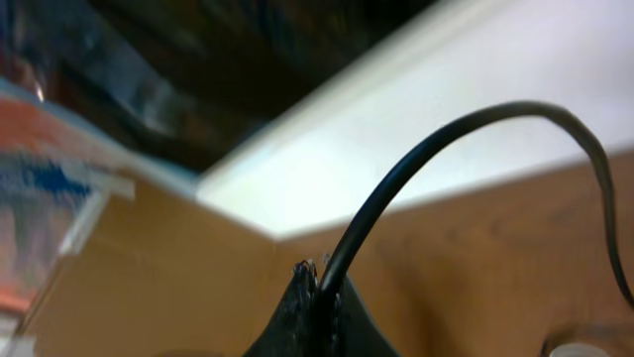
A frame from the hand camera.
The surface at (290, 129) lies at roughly 27 inches from the camera.
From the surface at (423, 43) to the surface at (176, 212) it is 35 inches.
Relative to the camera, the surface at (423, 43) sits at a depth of 18 inches.
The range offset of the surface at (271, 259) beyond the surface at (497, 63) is 30 inches.
